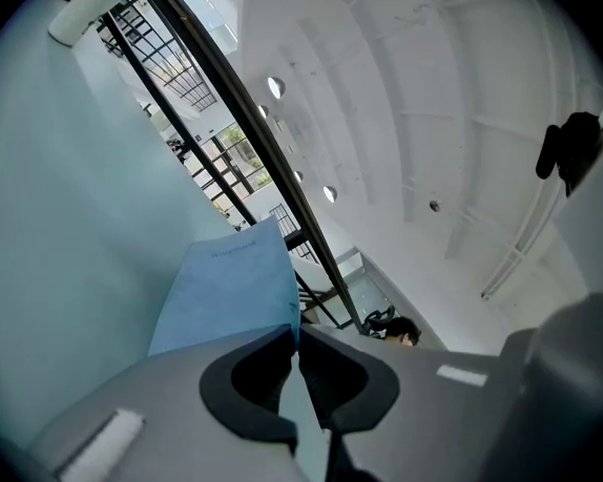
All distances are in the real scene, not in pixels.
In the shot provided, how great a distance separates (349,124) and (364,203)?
8.476ft

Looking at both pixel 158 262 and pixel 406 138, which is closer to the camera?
pixel 158 262

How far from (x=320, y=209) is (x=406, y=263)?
3.788 metres

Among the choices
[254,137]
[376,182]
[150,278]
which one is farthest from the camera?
[376,182]

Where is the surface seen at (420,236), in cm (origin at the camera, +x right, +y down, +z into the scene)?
(309.5, -12.9, 359.4)

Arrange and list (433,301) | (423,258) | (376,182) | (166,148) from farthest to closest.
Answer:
(376,182) → (423,258) → (433,301) → (166,148)

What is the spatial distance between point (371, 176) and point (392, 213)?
1.231m

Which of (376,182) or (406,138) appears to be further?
(376,182)

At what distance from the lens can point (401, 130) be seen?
2551 mm

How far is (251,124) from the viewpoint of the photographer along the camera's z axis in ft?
1.414

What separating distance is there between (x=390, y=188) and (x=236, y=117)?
4349mm

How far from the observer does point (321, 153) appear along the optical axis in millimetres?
5548

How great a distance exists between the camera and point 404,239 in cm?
377.9

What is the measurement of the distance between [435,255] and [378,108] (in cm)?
349.2

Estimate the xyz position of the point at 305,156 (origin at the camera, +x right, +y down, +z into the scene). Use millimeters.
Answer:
(175, -3575, 6304)

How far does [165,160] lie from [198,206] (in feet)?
0.449

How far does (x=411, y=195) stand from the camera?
334.2 cm

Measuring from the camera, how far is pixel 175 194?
0.257 meters

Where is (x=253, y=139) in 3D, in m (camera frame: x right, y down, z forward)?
(-0.156, -0.342, 0.465)

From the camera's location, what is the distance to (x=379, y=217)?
466.5 cm

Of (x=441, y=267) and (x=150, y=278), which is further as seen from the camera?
(x=441, y=267)

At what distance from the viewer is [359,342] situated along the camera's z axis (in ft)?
0.232

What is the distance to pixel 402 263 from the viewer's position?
3.428 meters
